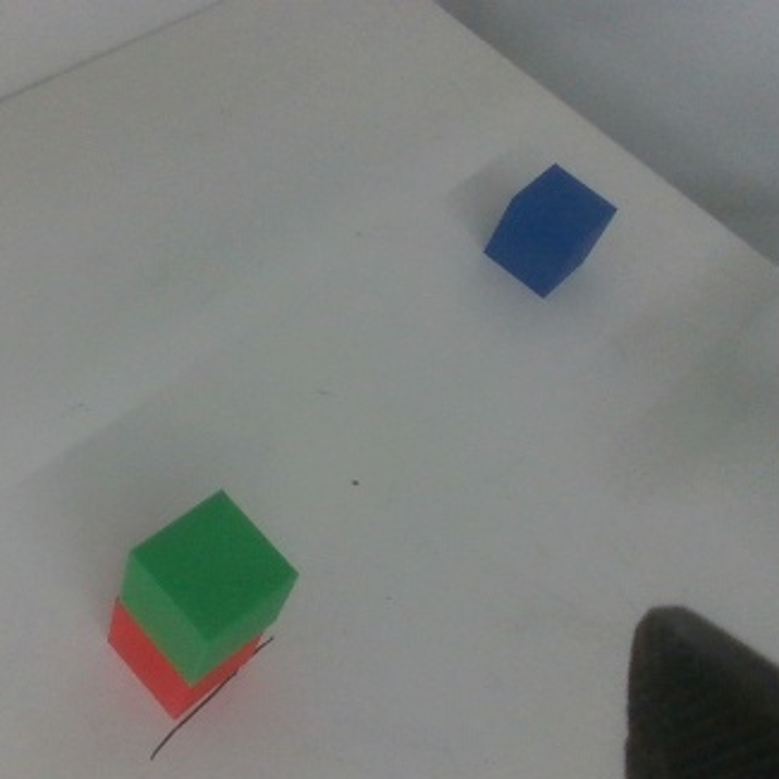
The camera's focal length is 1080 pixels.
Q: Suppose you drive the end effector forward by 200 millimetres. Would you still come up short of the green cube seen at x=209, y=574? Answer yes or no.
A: Yes
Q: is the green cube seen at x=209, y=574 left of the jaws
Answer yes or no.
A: Yes
